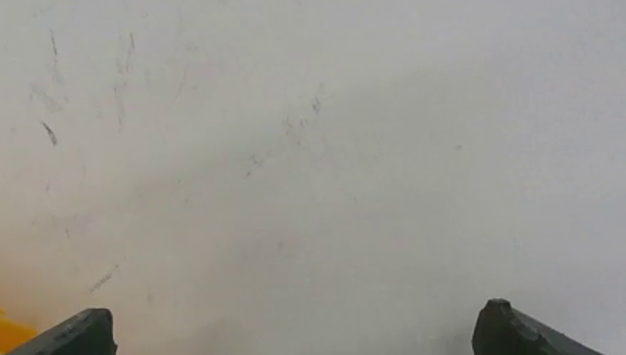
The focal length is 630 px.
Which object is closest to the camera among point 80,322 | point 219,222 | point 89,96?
point 80,322

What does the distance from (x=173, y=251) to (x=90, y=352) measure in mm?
88

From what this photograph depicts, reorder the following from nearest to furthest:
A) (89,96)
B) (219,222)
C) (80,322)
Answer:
(80,322) → (219,222) → (89,96)

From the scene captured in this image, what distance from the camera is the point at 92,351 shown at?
12.9 cm

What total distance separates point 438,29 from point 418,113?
1.38 inches

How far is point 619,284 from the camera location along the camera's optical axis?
0.183 meters

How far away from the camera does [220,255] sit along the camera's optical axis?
212 millimetres

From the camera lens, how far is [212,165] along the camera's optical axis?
0.747ft

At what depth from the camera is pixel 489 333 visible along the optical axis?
14.0 centimetres

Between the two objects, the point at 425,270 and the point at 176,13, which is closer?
the point at 425,270

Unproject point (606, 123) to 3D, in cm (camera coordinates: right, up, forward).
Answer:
(9.4, 1.7, 20.6)

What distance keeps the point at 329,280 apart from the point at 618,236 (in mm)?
89

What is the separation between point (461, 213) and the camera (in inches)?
7.96

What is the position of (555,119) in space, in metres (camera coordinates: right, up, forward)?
(0.080, 0.019, 0.210)

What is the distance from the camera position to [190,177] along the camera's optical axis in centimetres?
22.8

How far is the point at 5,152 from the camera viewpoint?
25.0 cm

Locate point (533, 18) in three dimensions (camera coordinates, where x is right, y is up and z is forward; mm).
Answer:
(78, 55, 228)

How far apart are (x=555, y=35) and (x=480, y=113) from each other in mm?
39

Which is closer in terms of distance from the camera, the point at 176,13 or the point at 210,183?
the point at 210,183

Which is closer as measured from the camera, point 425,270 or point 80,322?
point 80,322

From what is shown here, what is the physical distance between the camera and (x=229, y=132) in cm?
23.3

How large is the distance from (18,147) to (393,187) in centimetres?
15.1

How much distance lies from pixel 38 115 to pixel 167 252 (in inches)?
3.47
